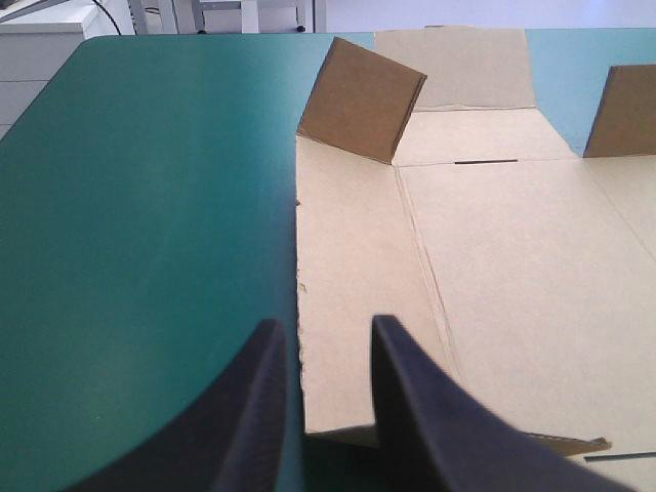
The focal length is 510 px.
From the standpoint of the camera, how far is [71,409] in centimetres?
29.4

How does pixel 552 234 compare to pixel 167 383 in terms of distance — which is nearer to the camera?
pixel 167 383

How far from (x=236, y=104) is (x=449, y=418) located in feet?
1.74

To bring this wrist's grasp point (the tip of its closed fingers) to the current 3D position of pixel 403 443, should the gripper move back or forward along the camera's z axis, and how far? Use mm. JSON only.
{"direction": "back", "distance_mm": 37}

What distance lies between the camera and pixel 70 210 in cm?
42.8

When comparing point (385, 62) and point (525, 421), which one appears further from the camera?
point (385, 62)

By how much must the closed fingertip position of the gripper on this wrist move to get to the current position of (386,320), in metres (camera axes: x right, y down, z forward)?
(0.012, -0.010, -0.009)

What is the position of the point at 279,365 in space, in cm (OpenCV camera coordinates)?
(-0.9, 2.9, 10.0)

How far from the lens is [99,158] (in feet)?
1.59

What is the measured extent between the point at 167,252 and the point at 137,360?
0.313ft

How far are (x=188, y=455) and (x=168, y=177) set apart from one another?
1.383 ft

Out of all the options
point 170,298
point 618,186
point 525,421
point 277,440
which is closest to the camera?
point 277,440

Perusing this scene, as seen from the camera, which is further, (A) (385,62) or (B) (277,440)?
(A) (385,62)

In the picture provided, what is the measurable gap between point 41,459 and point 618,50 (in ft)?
2.48

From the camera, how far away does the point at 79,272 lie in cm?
37.5

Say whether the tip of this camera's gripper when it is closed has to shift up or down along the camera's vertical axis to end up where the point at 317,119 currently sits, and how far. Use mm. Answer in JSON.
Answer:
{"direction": "up", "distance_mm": 120}

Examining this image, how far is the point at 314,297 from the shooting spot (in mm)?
311

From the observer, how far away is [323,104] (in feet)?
1.43

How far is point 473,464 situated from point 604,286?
0.35m

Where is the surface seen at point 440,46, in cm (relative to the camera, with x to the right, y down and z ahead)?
(13.7, -20.5, 59.9)

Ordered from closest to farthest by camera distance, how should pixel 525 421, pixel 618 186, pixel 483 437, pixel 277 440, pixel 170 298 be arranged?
pixel 483 437, pixel 277 440, pixel 525 421, pixel 170 298, pixel 618 186

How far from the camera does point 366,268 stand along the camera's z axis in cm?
36.9

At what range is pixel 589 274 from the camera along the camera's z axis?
0.37 metres

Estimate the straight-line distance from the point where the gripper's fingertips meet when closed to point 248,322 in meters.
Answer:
0.23

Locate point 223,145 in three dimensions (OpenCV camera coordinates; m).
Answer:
(-0.099, -0.075, 0.504)

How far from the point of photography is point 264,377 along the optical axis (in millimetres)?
88

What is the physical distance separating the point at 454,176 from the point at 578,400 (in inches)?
8.69
